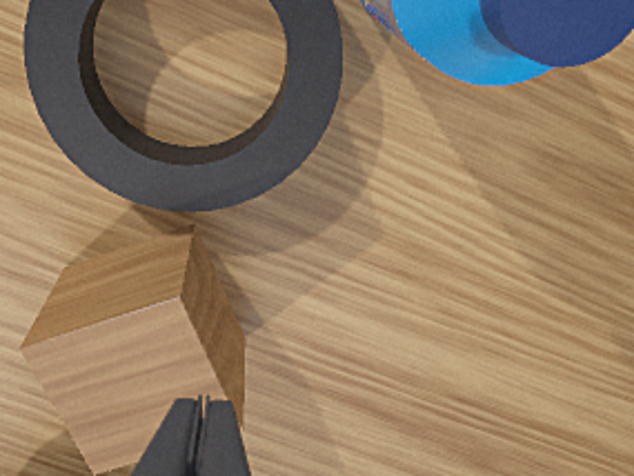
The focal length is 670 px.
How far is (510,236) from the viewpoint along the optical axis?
30.2cm

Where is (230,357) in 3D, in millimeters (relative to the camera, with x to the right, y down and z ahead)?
(-36, 48, 273)

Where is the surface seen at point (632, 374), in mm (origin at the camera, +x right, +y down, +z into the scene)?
(150, 65, 340)

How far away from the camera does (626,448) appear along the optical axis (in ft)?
1.181

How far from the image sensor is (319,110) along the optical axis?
0.805 feet

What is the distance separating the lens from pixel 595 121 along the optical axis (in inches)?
11.13

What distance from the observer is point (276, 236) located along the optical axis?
29.3 centimetres

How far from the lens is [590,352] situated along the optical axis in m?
0.333

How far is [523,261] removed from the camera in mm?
308

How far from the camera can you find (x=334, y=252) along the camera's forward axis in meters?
0.298
